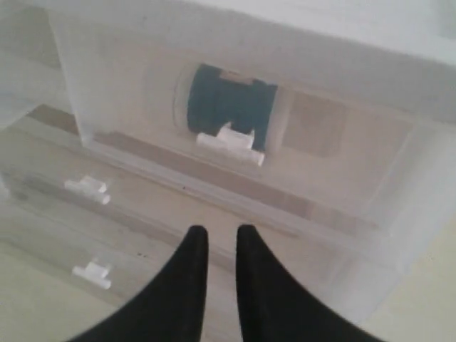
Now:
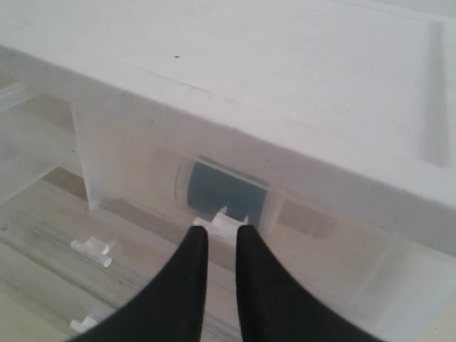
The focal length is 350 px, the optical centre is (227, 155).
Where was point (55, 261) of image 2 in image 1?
[50, 214]
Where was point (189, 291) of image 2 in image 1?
on the gripper
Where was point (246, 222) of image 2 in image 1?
[252, 136]
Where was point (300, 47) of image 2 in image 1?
out of view
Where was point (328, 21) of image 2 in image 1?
out of view
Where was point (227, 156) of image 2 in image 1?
[233, 52]
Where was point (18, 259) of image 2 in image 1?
[11, 214]
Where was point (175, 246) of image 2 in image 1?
[177, 176]
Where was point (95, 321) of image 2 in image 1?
[97, 266]
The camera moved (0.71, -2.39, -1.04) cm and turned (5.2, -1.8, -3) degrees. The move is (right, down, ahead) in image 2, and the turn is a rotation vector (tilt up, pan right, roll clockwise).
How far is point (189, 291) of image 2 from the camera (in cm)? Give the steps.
Match in image 1: it moves with the camera, so can't triangulate
Estimated depth ≈ 7.7 cm
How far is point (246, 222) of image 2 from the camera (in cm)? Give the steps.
Match in image 1: (252, 136)
Lens distortion: small
Without the rotation = (252, 136) rotated by (-5.2, 1.8, 3) degrees = (263, 169)
Disparity in y = 169 - 222 = -53 px
Pixels from centre = 169 - 155 = 14 px
Depth = (focal length * move down - pixels from centre * move ahead) / disparity = (350 * (-2.39) - 14 * (-1.04)) / (-53) = (-836.5 - (-14.56)) / (-53) = -821.94 / (-53) = 15.5 cm
